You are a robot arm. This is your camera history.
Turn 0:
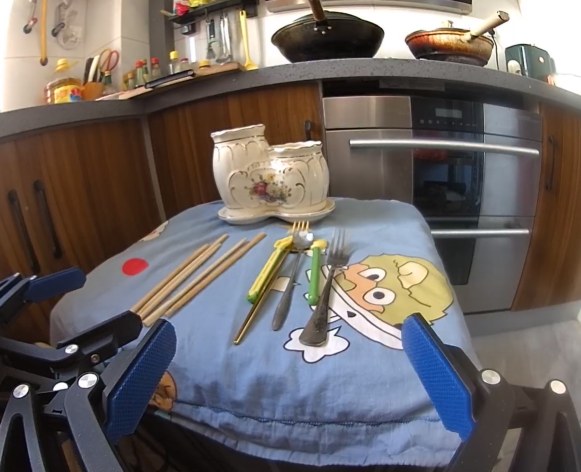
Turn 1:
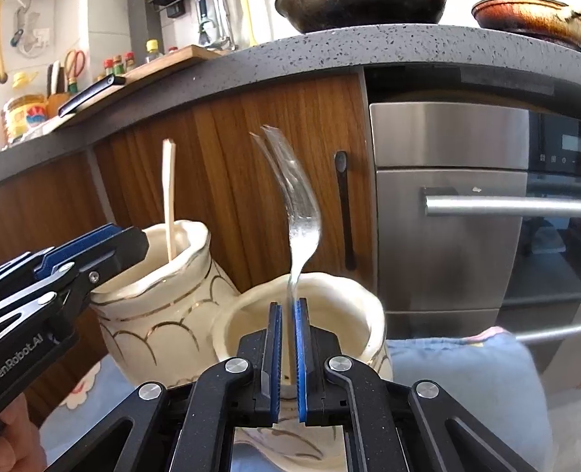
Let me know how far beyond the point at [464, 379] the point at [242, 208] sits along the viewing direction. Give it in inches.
I'd say 8.0 inches.

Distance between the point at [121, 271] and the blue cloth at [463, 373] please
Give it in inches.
Straight line: 10.0 inches.

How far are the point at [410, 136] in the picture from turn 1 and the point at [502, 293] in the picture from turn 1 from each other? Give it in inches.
The distance is about 10.5 inches.

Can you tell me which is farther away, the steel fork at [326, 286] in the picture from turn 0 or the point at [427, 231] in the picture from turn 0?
It's the point at [427, 231] in the picture from turn 0.

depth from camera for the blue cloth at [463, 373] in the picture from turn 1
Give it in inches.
Depth: 7.1 inches.

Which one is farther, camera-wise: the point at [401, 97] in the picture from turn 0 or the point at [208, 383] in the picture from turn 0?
The point at [401, 97] in the picture from turn 0, by depth.

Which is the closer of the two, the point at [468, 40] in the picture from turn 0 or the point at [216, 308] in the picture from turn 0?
That's the point at [216, 308] in the picture from turn 0.

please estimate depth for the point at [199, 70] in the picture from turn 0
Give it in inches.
Maybe 20.7 inches.

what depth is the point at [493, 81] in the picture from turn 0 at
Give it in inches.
I'd estimate 17.5 inches.

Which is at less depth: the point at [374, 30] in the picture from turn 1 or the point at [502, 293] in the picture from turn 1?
the point at [374, 30] in the picture from turn 1

